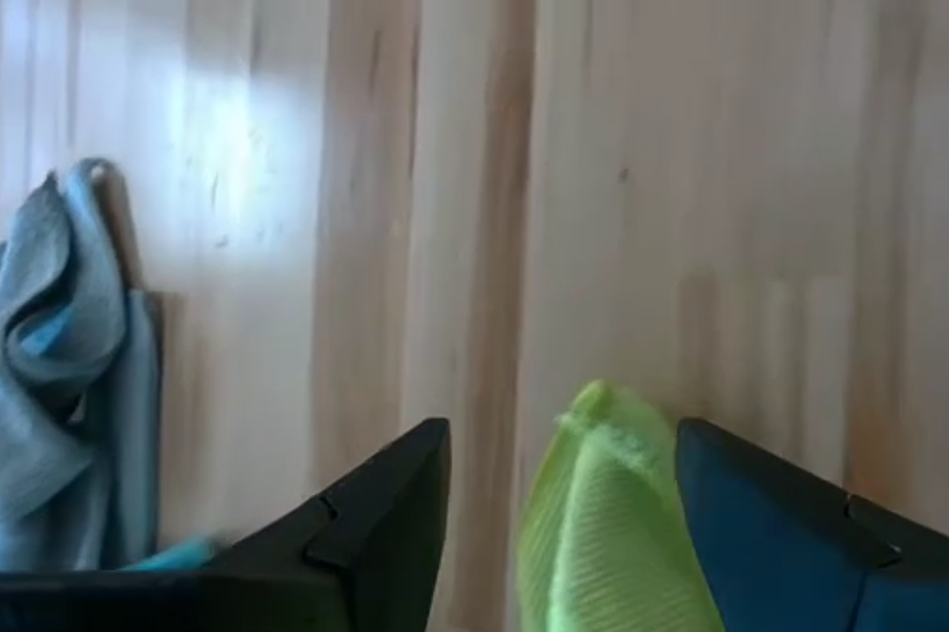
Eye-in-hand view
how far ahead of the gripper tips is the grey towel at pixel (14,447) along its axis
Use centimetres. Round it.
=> Roughly 12 centimetres.
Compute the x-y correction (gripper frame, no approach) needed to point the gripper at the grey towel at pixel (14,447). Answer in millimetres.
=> Left by 216 millimetres and down by 68 millimetres.
